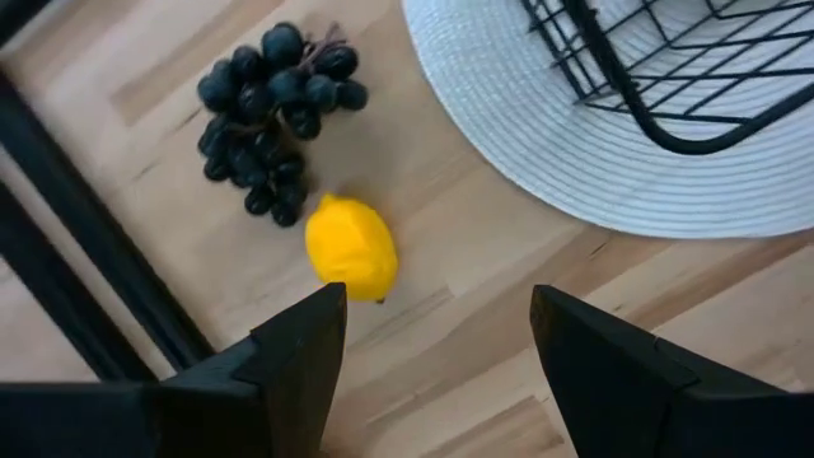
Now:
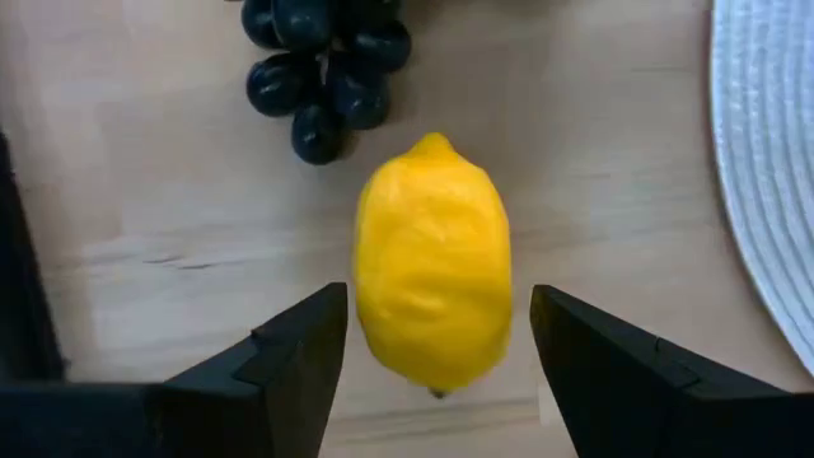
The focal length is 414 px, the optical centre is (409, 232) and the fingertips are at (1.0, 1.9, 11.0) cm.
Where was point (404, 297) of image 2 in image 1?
[333, 268]
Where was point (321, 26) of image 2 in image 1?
[261, 174]
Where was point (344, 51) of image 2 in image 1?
[275, 176]
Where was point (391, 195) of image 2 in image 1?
[312, 230]
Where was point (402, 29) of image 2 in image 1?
[296, 154]
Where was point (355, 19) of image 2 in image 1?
[274, 163]
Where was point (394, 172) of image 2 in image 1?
[312, 221]
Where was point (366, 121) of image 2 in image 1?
[300, 199]
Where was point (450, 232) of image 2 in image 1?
[340, 236]
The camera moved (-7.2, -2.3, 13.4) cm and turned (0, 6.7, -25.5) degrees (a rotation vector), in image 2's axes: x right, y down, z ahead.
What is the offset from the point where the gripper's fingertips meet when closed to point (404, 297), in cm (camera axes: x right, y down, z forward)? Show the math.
In image 1: (333, 268)
Lens distortion: small
Without the rotation = (333, 268) rotated by (0, -6.7, 25.5) degrees = (275, 221)
Disparity in x = 275 - 404 = -129 px
Pixels from centre = 275 - 409 = -134 px
Depth = (focal length × move right - pixels from centre × move ahead) / disparity = (414 × (-7.2) - (-134) × 13.4) / (-129) = (-2980.8 - (-1795.6)) / (-129) = -1185.2 / (-129) = 9.2 cm
Right of the camera = (x - centre x) × depth / focal length = (404 - 409) × 9.2 / 414 = -0.1 cm
Down from the camera = (y - centre y) × depth / focal length = (297 - 232) × 9.2 / 414 = 1.4 cm
Offset = (right, down, depth) - fingertips = (-0.1, 1.4, 9.2) - (1.0, 1.9, 11.0) = (-1.1, -0.5, -1.8) cm
Would the fingertips close on that exact spot? maybe
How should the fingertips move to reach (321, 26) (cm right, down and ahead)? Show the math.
In image 1: (261, 174)
Lens distortion: small
Without the rotation = (261, 174) rotated by (0, -6.7, 25.5) degrees = (248, 100)
Disparity in y = 100 - 26 = 74 px
Pixels from centre = 100 - 232 = -132 px
Depth = (focal length × move down - pixels from centre × move ahead) / disparity = (414 × (-2.3) - (-132) × 13.4) / 74 = (-952.2 - (-1768.8)) / 74 = 816.6 / 74 = 11.0 cm
Right of the camera = (x - centre x) × depth / focal length = (321 - 409) × 11.0 / 414 = -2.3 cm
Down from the camera = (y - centre y) × depth / focal length = (26 - 232) × 11.0 / 414 = -5.5 cm
Offset = (right, down, depth) - fingertips = (-2.3, -5.5, 11.0) - (1.0, 1.9, 11.0) = (-3.3, -7.4, 0.0) cm
Would the fingertips close on that exact spot? no
